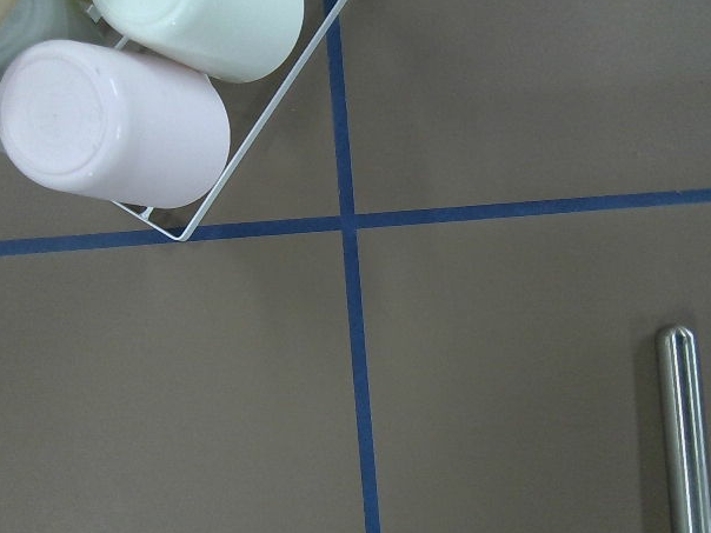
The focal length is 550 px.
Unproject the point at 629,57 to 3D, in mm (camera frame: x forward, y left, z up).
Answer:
(389, -194, 148)

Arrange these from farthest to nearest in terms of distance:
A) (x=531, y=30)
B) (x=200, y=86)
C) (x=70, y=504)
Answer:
(x=531, y=30)
(x=70, y=504)
(x=200, y=86)

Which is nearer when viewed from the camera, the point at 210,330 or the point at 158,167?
the point at 158,167

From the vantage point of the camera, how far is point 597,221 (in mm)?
384

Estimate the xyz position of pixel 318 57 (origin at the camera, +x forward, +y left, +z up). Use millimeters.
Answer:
(377, 25, 143)

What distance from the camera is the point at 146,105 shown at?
0.744 ft

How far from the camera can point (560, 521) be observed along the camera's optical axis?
1.234 feet

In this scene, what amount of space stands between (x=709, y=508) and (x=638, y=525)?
4.7cm

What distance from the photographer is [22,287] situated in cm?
36.2

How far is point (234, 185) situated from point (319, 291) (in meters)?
0.092

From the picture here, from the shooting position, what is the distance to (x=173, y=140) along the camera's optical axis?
244 millimetres

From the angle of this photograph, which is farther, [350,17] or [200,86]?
[350,17]

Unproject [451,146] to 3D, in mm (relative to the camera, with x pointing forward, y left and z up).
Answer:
(380, -66, 83)

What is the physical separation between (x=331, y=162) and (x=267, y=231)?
0.209 feet

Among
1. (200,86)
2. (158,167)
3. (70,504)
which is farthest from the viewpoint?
(70,504)

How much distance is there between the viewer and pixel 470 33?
0.383m

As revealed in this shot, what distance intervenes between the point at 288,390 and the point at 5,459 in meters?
0.192

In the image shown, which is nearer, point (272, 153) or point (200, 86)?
point (200, 86)

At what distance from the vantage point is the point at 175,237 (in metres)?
0.369

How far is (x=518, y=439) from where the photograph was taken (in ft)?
1.234

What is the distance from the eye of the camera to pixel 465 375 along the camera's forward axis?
1.232 ft

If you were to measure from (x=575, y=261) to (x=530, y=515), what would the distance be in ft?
0.586

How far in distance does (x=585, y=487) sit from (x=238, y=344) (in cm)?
26.0
